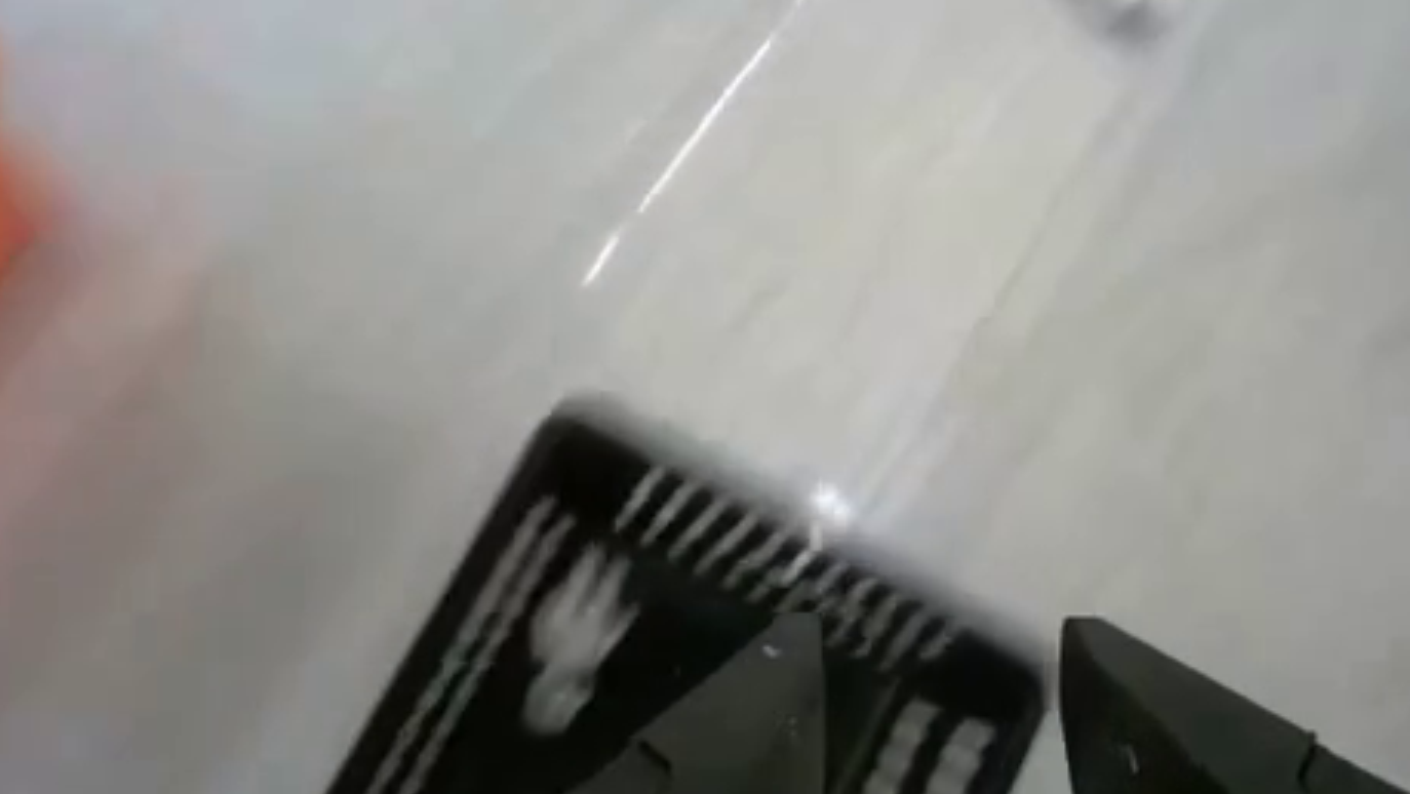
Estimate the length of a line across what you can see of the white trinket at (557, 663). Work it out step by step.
True span: about 4.2 cm
Endpoints: (524, 724), (618, 555)
Apparent span = sqrt((618 - 524)^2 + (724 - 555)^2) = 193 px
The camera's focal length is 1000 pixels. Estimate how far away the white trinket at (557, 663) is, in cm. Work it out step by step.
Depth = focal length * true span / apparent span = 1000 * 4.2 / 193 = 21.8 cm
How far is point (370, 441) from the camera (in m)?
0.220
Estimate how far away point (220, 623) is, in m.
0.209
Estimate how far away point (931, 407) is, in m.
0.255
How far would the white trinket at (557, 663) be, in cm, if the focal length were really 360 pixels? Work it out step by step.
Depth = focal length * true span / apparent span = 360 * 4.2 / 193 = 7.8 cm
